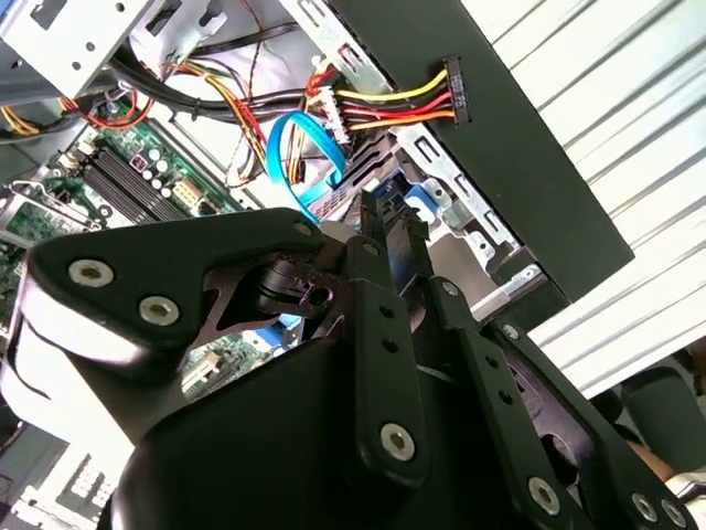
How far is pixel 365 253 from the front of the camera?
12.1cm

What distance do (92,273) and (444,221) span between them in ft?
0.554

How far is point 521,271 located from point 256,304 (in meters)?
0.148

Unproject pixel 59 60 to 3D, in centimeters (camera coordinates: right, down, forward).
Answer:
(-11.8, -8.2, 17.5)

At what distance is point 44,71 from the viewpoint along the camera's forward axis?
0.176 meters

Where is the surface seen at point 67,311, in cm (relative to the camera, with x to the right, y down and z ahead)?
(-4.2, 0.7, 6.4)

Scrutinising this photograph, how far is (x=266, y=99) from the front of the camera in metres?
0.281

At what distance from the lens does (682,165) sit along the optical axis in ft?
1.181

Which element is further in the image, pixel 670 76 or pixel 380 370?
pixel 670 76

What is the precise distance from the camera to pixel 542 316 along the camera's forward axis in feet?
0.706

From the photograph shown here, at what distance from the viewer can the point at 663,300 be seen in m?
0.417

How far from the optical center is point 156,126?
337 millimetres

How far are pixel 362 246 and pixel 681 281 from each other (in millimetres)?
420

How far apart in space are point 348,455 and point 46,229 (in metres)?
0.401

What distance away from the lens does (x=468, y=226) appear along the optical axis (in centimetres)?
21.7

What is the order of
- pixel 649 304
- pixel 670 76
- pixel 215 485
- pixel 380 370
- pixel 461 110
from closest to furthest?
pixel 215 485 < pixel 380 370 < pixel 461 110 < pixel 670 76 < pixel 649 304

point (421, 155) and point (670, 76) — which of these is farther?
point (670, 76)

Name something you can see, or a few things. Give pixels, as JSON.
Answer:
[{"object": "looped blue data cable", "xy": [289, 150]}]
